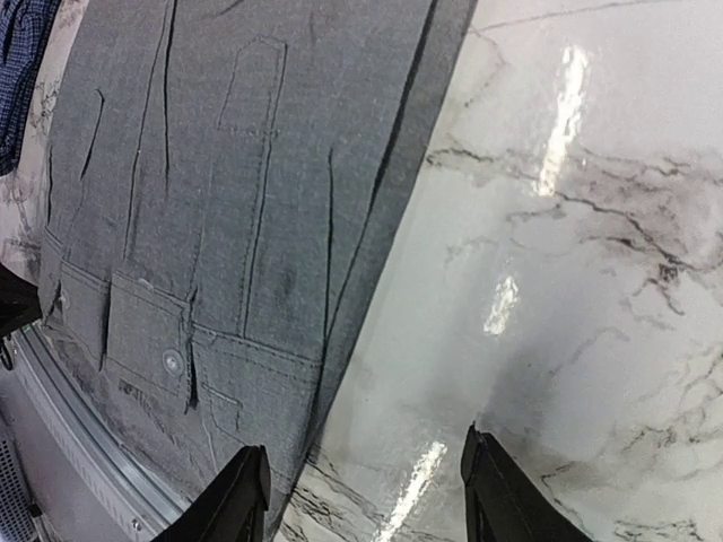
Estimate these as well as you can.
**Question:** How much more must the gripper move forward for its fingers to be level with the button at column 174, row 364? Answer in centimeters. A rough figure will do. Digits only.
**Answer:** 6

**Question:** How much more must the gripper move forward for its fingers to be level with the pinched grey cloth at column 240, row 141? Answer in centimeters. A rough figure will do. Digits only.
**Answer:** 7

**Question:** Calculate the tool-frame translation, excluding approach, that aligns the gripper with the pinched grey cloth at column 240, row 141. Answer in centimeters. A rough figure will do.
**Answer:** left: 4 / up: 7

